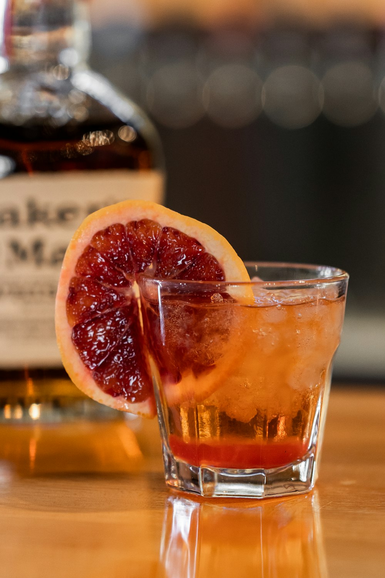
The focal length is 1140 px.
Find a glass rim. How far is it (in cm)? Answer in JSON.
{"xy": [277, 283], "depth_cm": 44.7}
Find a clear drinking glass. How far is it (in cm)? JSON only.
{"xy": [243, 375], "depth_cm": 45.5}
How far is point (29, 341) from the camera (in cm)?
60.8
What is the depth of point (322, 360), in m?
0.469
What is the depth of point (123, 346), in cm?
49.4
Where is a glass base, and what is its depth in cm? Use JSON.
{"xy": [240, 478], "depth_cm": 46.2}
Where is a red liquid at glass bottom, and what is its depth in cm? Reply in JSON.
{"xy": [238, 454], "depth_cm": 45.9}
